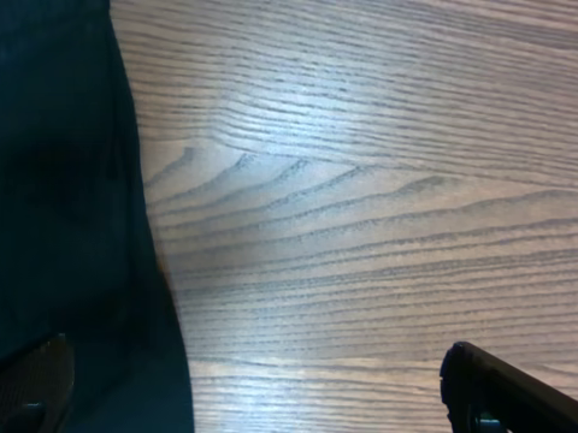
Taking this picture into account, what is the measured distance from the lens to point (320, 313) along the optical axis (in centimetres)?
23.8

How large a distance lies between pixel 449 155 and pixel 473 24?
0.240ft

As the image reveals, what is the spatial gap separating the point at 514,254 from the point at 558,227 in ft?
0.11

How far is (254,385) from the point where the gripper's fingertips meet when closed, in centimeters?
16.0

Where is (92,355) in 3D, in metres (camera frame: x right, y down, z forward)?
(-0.105, 0.074, 0.201)

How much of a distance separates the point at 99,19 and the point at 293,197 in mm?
131

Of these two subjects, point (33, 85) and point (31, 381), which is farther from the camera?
point (33, 85)

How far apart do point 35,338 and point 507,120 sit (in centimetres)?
29.0

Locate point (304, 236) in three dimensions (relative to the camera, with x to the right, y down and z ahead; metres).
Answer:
(0.008, 0.011, 0.227)

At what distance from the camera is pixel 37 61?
0.559 feet

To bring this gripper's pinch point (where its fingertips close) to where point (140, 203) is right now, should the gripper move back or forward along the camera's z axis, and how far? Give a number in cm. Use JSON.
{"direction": "forward", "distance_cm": 10.5}

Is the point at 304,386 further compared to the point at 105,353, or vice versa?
the point at 304,386

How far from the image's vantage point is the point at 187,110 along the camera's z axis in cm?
20.0

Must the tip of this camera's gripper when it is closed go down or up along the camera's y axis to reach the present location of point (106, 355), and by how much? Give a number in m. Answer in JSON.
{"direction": "down", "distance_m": 0.041}

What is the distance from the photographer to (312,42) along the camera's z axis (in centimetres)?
20.8

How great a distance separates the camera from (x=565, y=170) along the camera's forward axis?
256 mm

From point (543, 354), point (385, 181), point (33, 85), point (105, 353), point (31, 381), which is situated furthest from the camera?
point (543, 354)

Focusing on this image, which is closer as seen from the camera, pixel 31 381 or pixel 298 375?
pixel 31 381

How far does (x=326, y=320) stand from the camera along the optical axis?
9.45 inches

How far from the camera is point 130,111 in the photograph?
192 millimetres

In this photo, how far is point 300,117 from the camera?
21.4cm

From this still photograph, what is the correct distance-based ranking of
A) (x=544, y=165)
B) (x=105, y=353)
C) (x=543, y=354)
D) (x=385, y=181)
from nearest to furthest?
1. (x=105, y=353)
2. (x=385, y=181)
3. (x=544, y=165)
4. (x=543, y=354)

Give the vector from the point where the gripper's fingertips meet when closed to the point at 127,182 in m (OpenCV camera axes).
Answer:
(-0.075, -0.052, 0.100)

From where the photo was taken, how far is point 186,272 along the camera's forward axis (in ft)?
0.71

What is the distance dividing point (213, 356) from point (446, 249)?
15.6 cm

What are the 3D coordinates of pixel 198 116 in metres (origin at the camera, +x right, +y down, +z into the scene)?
(-0.048, -0.053, 0.202)

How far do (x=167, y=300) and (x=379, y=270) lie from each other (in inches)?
4.97
